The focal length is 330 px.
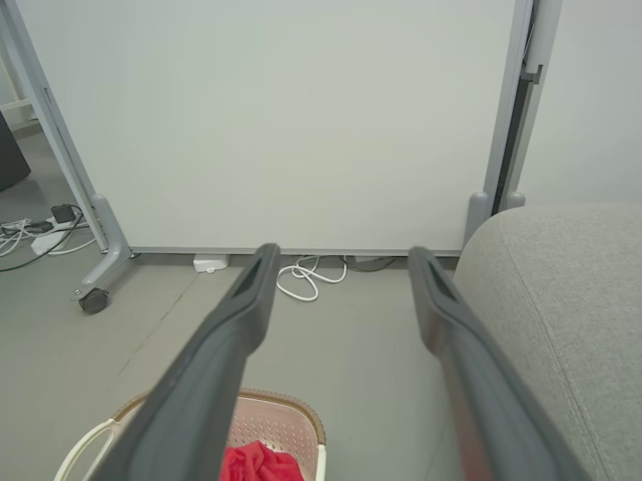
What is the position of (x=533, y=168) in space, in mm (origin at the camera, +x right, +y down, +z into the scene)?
(455, -155, 660)

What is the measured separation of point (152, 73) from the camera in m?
0.685

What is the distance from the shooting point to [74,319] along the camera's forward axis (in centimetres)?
84.2

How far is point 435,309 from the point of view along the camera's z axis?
0.078m

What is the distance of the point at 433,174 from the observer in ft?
2.320

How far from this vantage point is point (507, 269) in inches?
14.01

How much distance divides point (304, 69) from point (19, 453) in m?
0.855

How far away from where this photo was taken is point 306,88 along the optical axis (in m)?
0.652

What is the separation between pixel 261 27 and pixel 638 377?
71.9cm

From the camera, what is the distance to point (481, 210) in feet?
2.392

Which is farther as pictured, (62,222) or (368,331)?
(62,222)

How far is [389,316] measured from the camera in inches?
29.55

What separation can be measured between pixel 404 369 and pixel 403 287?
24.3cm

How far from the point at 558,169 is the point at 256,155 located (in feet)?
2.164

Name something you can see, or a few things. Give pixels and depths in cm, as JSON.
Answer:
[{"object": "basket", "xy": [283, 418], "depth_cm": 44.9}, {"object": "seat", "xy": [631, 308], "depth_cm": 24.9}]

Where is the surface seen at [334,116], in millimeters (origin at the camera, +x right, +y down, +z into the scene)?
(28, -257, 673)

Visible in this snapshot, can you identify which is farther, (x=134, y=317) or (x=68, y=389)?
(x=134, y=317)

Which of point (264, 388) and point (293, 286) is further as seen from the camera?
point (293, 286)
